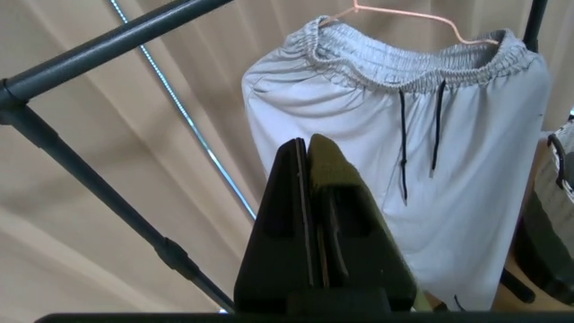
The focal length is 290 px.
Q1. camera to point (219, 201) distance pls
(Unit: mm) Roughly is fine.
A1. approximately 720mm

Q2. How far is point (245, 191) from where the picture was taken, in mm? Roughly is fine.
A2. approximately 715mm

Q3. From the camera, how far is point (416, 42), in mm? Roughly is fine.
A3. approximately 687mm

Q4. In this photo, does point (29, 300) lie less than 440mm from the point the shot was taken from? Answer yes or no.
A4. no

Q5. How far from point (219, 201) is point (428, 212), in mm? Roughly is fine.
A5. approximately 464mm

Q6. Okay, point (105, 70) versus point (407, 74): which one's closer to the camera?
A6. point (407, 74)

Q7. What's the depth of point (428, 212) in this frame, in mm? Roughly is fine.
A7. approximately 482mm

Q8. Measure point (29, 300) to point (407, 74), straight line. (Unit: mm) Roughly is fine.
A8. approximately 979mm

